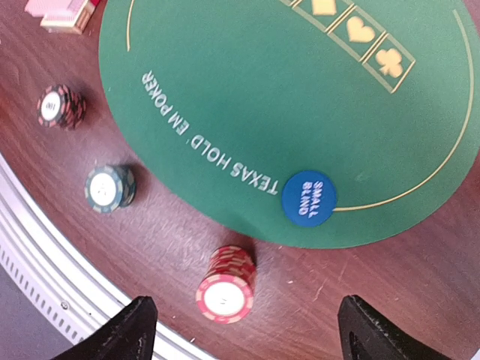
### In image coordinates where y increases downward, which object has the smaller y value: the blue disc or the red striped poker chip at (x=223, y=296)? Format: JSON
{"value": "the blue disc"}

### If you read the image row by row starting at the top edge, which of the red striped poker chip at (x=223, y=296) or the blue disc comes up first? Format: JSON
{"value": "the blue disc"}

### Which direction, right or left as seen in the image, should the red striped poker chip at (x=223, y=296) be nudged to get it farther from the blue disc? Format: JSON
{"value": "left"}

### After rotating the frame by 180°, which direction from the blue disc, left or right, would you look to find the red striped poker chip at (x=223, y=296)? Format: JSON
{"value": "right"}

